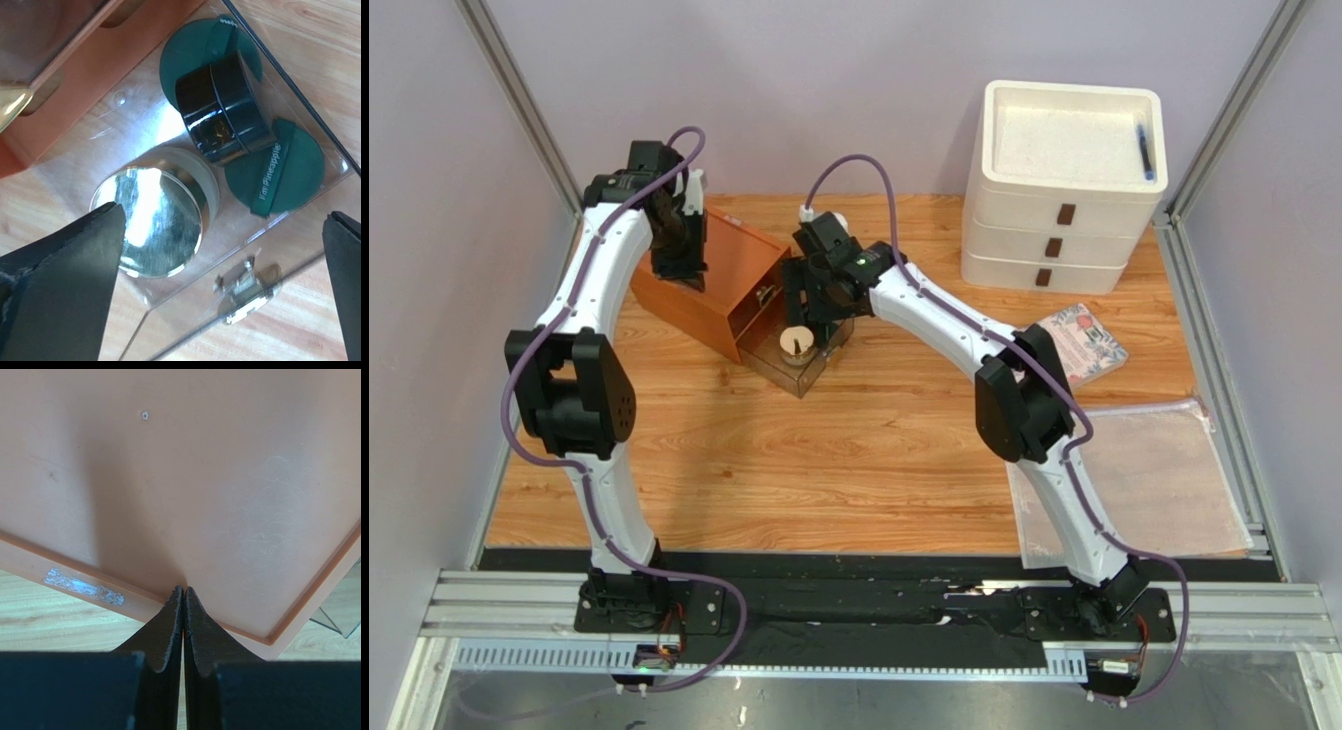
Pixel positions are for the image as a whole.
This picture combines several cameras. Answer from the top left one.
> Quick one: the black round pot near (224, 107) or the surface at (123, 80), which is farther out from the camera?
The surface at (123, 80).
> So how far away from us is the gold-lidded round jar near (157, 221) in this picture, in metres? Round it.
Around 0.17 m.
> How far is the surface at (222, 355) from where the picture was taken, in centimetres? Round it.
Around 25 cm.
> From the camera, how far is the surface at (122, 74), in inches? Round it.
Around 9 in.
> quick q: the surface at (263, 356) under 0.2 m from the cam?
No.
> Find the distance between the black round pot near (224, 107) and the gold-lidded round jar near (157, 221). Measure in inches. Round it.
Around 2 in.
